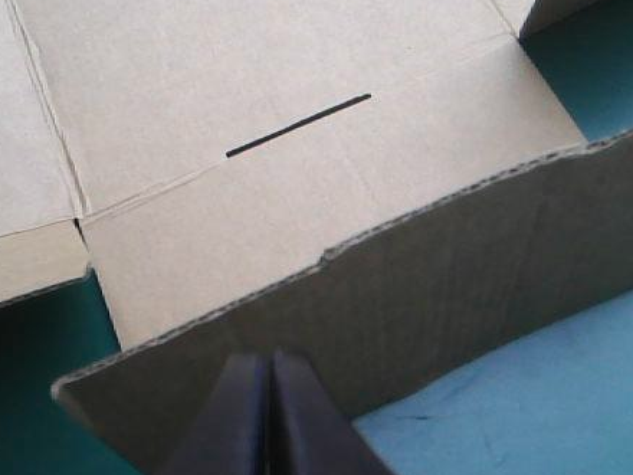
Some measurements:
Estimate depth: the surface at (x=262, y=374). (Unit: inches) 4.2 in
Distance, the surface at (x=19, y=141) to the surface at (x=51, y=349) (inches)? 3.3 in
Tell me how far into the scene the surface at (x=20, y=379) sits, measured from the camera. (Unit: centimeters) 23.4 cm
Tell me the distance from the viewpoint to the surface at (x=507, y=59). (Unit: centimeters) 27.4 cm
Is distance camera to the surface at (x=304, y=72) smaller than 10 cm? no
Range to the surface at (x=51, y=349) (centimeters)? 23.7 cm
